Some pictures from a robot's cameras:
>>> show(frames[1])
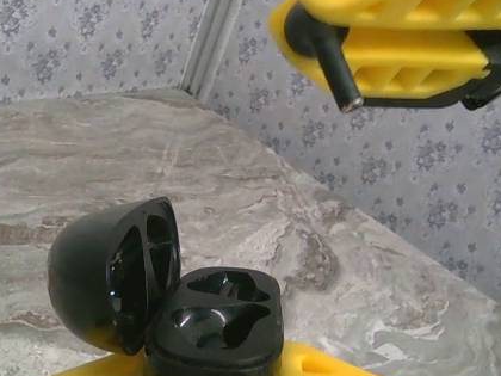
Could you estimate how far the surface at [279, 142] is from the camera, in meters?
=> 0.827
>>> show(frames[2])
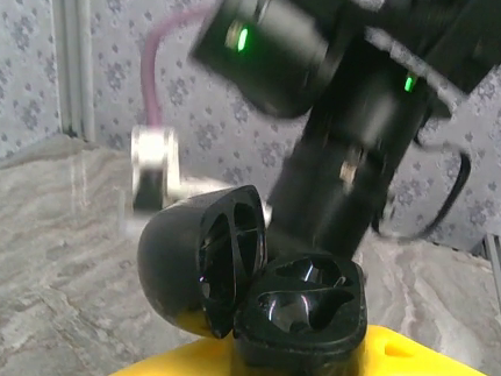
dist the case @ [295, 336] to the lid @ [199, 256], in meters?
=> 0.018
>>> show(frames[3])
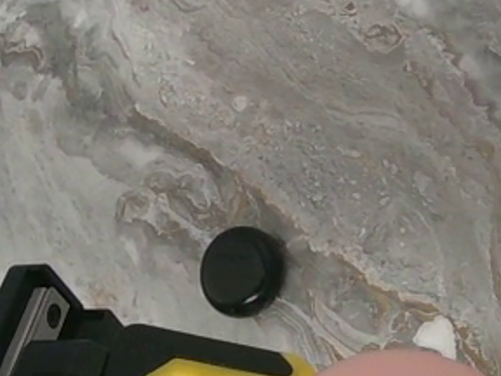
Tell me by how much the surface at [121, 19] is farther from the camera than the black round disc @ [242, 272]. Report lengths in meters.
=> 0.129
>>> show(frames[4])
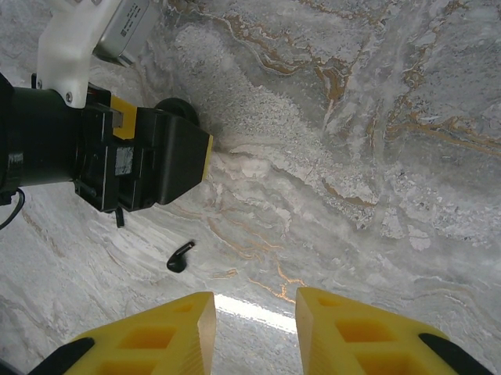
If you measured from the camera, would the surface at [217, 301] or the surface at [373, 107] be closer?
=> surface at [373, 107]
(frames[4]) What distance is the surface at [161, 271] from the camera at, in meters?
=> 0.289
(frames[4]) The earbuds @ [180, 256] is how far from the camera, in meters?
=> 0.273
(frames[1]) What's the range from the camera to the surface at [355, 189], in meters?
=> 0.768
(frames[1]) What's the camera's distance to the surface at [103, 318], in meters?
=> 0.061
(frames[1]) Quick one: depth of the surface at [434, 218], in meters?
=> 0.711
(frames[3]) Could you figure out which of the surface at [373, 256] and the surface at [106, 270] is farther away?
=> surface at [106, 270]
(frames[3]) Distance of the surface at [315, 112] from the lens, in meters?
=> 0.381
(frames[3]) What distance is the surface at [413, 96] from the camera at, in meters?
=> 0.351
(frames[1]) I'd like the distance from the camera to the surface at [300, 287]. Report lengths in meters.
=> 0.479
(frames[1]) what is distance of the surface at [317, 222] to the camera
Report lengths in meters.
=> 0.606
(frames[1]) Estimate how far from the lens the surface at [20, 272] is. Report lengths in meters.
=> 0.354
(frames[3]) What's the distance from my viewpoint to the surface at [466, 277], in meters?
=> 0.315
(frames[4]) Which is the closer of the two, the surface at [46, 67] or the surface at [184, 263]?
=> surface at [46, 67]
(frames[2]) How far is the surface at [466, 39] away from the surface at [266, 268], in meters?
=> 0.158
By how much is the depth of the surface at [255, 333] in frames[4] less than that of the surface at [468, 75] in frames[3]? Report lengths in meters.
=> 0.094
